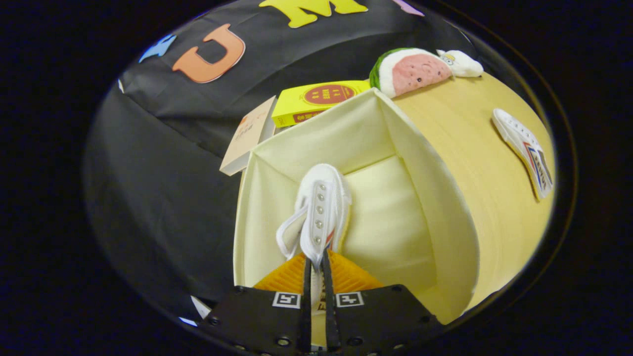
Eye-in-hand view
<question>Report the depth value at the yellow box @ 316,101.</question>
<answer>33.1 cm.</answer>
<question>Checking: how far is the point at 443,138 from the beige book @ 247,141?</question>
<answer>42.9 cm.</answer>
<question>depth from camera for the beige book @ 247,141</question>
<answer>34.3 cm.</answer>
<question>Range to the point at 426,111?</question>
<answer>27.9 cm.</answer>
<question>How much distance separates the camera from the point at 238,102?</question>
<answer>53.0 cm.</answer>
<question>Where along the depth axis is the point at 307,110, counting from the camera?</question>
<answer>31.7 cm.</answer>
